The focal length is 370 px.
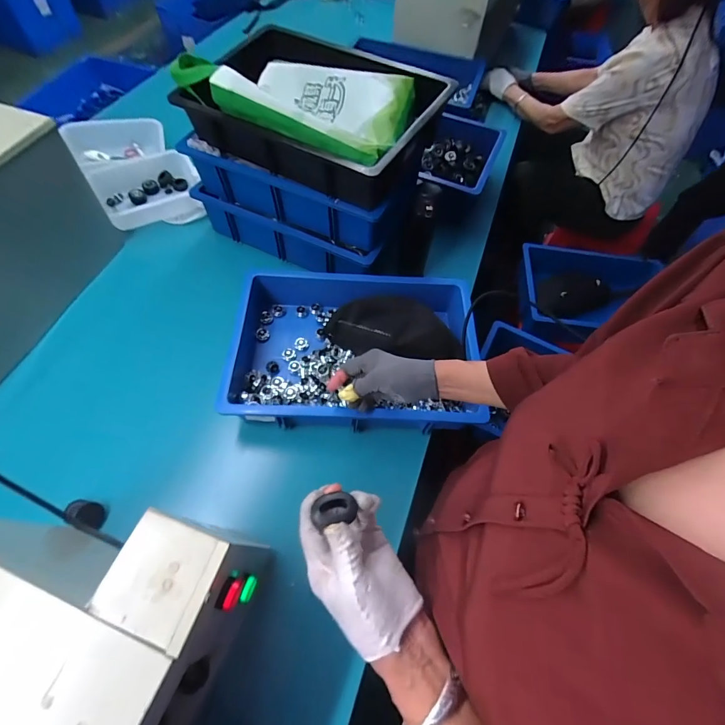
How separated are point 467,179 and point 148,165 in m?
0.797

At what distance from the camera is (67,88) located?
1.415 metres

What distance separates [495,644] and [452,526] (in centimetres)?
12.3

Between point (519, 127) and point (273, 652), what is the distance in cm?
142.6

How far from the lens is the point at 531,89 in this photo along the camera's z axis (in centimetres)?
131.4

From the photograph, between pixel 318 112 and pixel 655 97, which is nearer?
pixel 318 112

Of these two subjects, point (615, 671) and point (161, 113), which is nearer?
point (615, 671)

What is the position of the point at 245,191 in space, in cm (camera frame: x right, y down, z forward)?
(-23.5, -34.3, 74.5)

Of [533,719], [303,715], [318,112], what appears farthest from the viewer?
[318,112]

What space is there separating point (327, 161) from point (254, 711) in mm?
779

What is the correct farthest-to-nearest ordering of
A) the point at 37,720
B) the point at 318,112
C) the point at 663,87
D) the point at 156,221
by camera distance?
the point at 663,87 → the point at 156,221 → the point at 318,112 → the point at 37,720

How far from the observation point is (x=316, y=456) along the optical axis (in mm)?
702

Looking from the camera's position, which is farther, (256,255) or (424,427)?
(256,255)

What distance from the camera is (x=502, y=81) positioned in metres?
1.287

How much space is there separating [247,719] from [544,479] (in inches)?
20.35

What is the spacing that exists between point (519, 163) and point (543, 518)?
1305 millimetres

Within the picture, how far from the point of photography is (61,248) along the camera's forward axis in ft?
2.519

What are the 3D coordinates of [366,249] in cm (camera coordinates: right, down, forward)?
(0.8, -22.9, 75.2)

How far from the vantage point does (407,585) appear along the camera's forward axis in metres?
0.341

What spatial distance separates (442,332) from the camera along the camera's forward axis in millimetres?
693

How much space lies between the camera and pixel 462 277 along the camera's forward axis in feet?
3.459

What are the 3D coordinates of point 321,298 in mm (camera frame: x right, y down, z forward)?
(-87, -135, 785)

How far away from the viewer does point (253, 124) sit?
61.5cm
